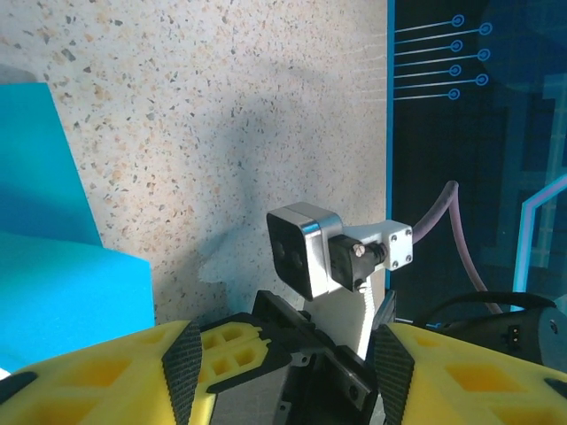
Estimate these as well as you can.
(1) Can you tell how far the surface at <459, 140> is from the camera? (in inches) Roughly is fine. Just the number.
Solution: 22
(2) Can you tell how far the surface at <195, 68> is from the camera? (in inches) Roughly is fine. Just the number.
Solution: 7
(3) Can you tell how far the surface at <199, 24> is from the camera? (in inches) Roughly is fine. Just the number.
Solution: 7
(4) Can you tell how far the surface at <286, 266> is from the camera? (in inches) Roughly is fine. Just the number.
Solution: 7
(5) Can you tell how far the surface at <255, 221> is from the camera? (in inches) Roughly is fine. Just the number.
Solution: 10
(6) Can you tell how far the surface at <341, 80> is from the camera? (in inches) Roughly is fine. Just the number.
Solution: 14
